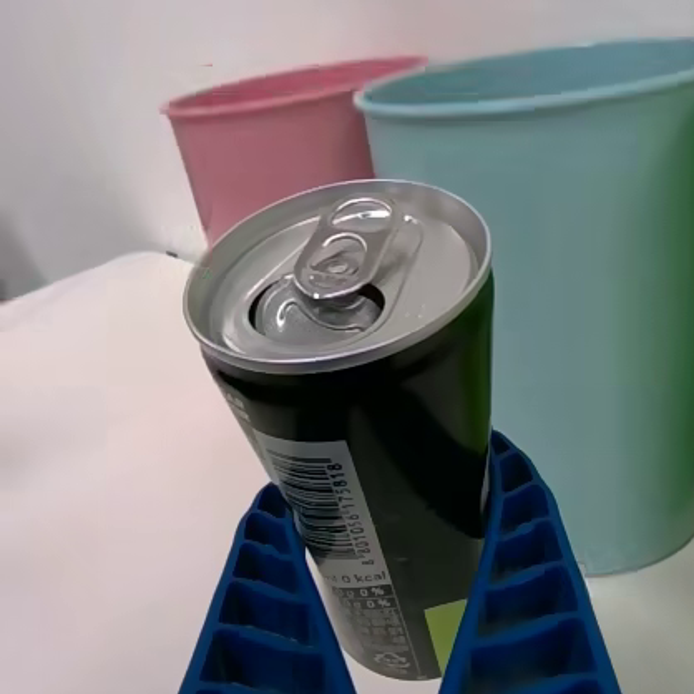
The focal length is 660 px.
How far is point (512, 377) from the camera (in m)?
0.26
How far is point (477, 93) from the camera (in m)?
0.35
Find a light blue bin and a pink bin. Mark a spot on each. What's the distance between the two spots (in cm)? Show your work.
Light blue bin: at (581, 294), depth ≈ 24.0 cm
Pink bin: at (268, 156), depth ≈ 33.0 cm
Offset across the image ≈ 14.9 cm
Depth offset = 33.0 - 24.0 = 9.0 cm
Straight-line distance = √(offset across the image² + depth offset²) = √(14.9² + 9.0²) = 17.4 cm
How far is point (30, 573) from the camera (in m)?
0.36
